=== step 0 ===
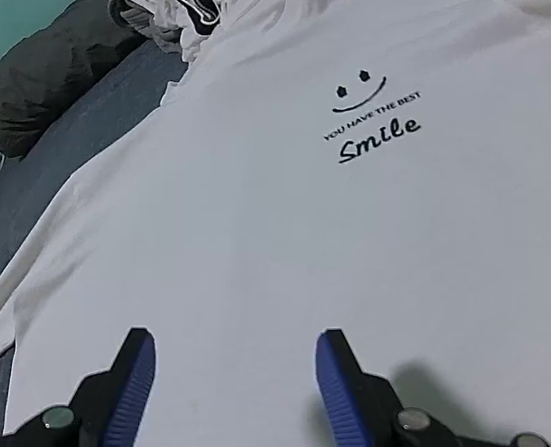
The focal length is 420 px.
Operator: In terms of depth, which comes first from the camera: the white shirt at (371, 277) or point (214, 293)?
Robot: white shirt at (371, 277)
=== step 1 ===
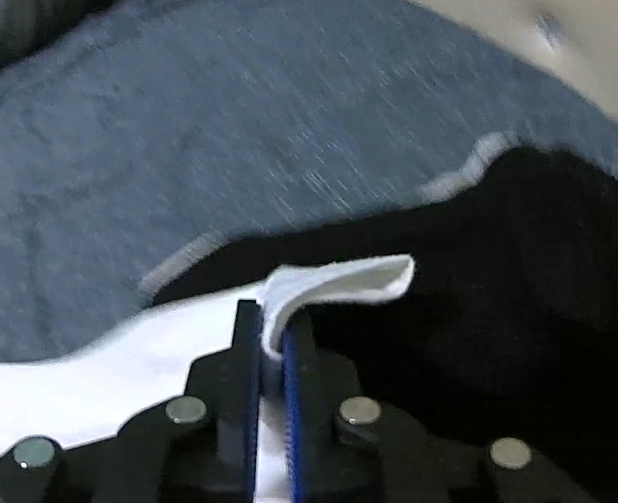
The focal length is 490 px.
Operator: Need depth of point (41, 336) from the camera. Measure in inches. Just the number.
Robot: 12.5
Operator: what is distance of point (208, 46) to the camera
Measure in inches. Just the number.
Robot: 19.1
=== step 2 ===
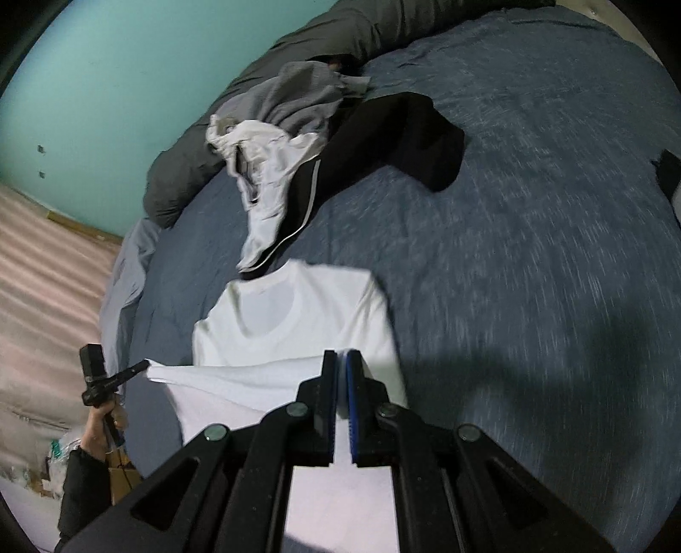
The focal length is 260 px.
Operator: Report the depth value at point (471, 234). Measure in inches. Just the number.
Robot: 9.4
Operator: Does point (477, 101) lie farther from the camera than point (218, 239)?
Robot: No
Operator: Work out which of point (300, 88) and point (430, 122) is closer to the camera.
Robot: point (430, 122)
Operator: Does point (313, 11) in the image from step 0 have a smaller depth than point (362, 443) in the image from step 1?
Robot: No
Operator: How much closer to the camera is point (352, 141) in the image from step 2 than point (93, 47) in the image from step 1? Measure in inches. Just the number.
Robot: 10.8
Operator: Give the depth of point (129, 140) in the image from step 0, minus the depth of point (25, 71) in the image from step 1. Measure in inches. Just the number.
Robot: -7.9
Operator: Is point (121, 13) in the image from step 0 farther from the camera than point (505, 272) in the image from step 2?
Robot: Yes
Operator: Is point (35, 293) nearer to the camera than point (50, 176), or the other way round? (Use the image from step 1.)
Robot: point (35, 293)
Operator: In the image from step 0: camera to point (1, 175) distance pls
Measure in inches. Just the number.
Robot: 42.7
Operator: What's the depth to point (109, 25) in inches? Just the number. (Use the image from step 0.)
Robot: 31.3
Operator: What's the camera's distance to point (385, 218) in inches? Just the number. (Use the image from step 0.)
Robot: 7.4
